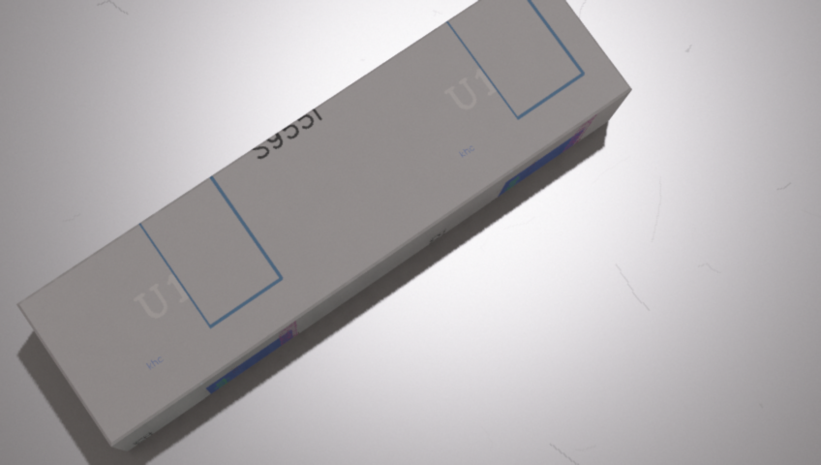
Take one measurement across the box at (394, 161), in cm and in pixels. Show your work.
True span: about 18.5 cm
Opposite edges: (68, 380), (589, 32)
Span in the image = sqrt((589 - 68)^2 + (380 - 32)^2) = 627 px
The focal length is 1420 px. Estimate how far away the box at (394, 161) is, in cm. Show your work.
Depth = focal length * true span / span in the image = 1420 * 18.5 / 627 = 41.9 cm
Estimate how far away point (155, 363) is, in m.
0.405
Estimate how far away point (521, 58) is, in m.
0.429
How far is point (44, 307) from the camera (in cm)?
40.6
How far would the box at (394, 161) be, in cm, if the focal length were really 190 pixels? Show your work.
Depth = focal length * true span / span in the image = 190 * 18.5 / 627 = 5.6 cm
